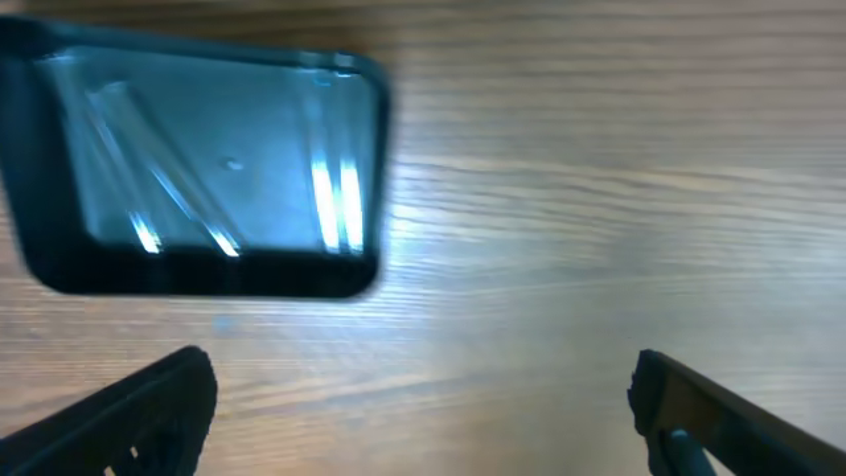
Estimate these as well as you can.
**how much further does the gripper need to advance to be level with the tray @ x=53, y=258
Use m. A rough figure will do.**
0.13 m

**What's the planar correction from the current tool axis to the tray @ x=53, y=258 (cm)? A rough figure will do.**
20 cm to the left, 5 cm down

